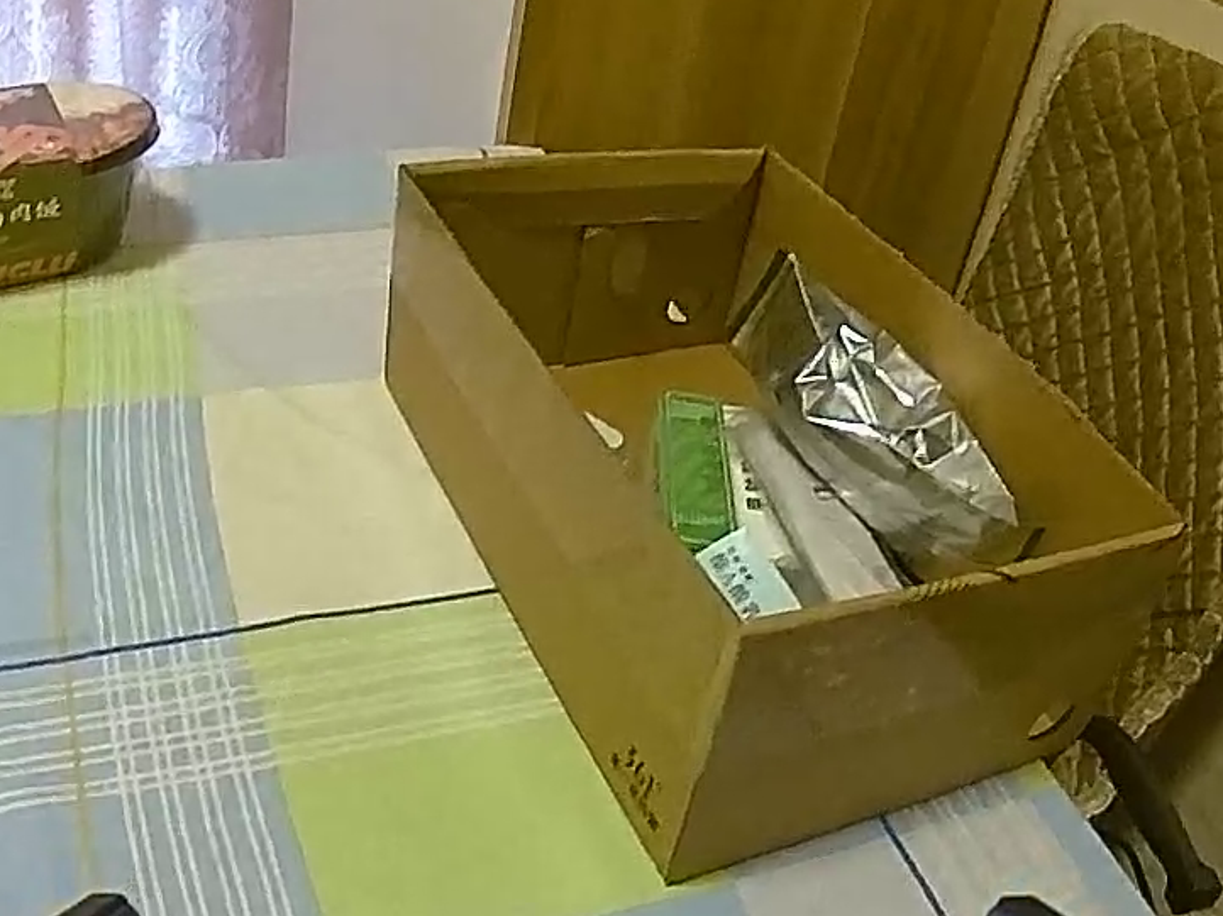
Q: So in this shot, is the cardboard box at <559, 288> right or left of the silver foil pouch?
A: Left.
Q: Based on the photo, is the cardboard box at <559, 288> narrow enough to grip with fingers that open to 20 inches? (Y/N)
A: Y.
